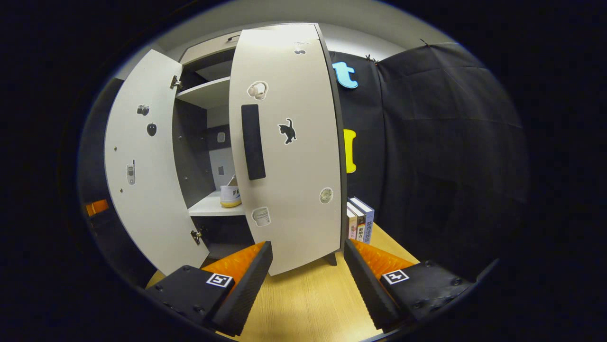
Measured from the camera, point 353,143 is 87.5cm away.
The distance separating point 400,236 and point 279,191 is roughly 107.9cm.
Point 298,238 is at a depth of 36.4cm.
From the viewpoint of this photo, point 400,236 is 87.7cm away.
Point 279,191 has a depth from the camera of 31.7cm.
